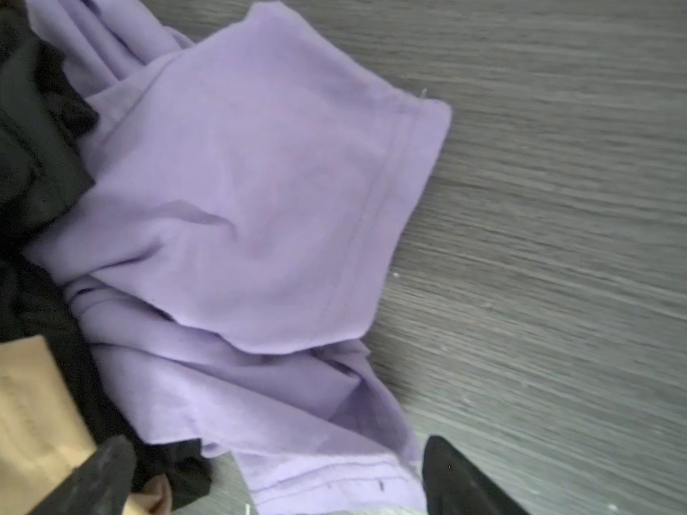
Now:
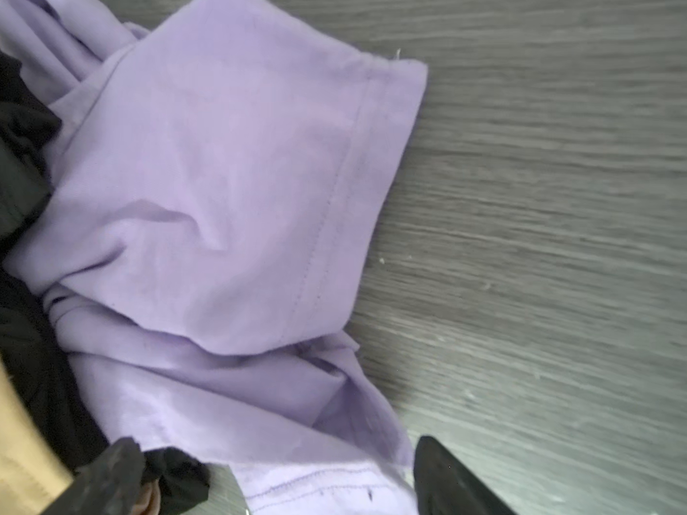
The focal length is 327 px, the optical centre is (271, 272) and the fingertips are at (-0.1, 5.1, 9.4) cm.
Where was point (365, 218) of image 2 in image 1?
[389, 236]
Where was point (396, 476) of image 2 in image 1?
[410, 469]
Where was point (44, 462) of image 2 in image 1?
[83, 450]
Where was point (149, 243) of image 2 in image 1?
[190, 243]
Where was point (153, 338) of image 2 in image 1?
[188, 334]
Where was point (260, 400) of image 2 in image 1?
[286, 397]
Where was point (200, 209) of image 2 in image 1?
[240, 215]
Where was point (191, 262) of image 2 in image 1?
[229, 264]
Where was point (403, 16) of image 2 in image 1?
[431, 60]
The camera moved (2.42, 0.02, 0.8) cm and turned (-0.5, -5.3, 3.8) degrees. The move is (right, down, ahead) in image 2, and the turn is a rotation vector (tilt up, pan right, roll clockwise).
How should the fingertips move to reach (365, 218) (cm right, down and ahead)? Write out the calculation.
Match in image 1: (389, 236)
Lens distortion: small
Without the rotation = (389, 236) rotated by (0.5, 5.3, -3.8) degrees = (422, 223)
Disparity in x = 422 - 365 = 57 px
Pixels from centre = 422 - 271 = 151 px
Depth = (focal length * move right - pixels from centre * move ahead) / disparity = (327 * 2.42 - 151 * 0.8) / 57 = (791.34 - 120.8) / 57 = 670.54 / 57 = 11.8 cm
Right of the camera = (x - centre x) * depth / focal length = (365 - 271) * 11.8 / 327 = 3.4 cm
Down from the camera = (y - centre y) * depth / focal length = (218 - 272) * 11.8 / 327 = -1.9 cm
Offset = (right, down, depth) - fingertips = (3.4, -1.9, 11.8) - (-0.1, 5.1, 9.4) = (3.5, -7.0, 2.4) cm
Between the fingers? no
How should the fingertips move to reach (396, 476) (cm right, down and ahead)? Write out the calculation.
Match in image 1: (410, 469)
Lens distortion: small
Without the rotation = (410, 469) rotated by (0.5, 5.3, -3.8) degrees = (460, 463)
Disparity in x = 460 - 396 = 64 px
Pixels from centre = 460 - 271 = 189 px
Depth = (focal length * move right - pixels from centre * move ahead) / disparity = (327 * 2.42 - 189 * 0.8) / 64 = (791.34 - 151.2) / 64 = 640.14 / 64 = 10.0 cm
Right of the camera ~ 3.8 cm
Down from the camera ~ 5.9 cm
Offset = (right, down, depth) - fingertips = (3.8, 5.9, 10.0) - (-0.1, 5.1, 9.4) = (3.9, 0.8, 0.6) cm
Between the fingers? maybe
